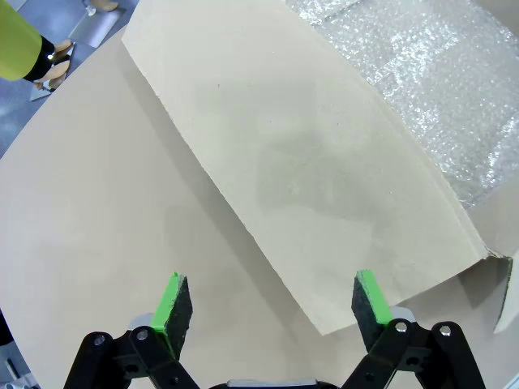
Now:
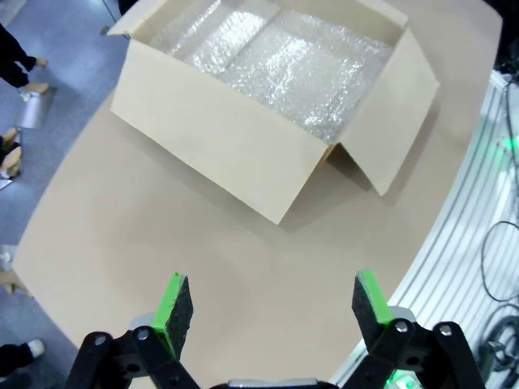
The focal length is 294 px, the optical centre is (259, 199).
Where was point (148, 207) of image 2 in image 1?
[127, 210]
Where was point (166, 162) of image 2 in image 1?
[175, 146]
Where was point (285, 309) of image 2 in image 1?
out of view
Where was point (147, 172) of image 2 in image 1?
[142, 151]
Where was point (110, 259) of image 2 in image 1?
[62, 261]
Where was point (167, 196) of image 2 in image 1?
[159, 204]
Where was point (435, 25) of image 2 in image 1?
out of view
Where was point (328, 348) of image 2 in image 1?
out of view
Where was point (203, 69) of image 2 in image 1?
[284, 10]
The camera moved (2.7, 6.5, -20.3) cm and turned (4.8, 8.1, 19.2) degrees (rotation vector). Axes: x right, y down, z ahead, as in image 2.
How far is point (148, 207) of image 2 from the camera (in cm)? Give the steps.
Match in image 1: (127, 210)
Lens distortion: too large to triangulate
Depth by eye ≈ 44.3 cm
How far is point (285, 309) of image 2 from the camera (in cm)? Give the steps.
Match in image 1: out of view, so can't triangulate
Depth by eye ≈ 41.3 cm
